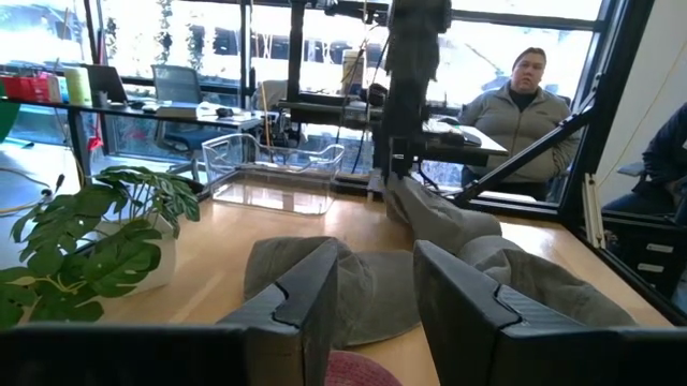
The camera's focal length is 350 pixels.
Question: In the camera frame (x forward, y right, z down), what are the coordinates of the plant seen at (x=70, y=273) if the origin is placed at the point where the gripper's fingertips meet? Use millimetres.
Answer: [202, -261, 51]

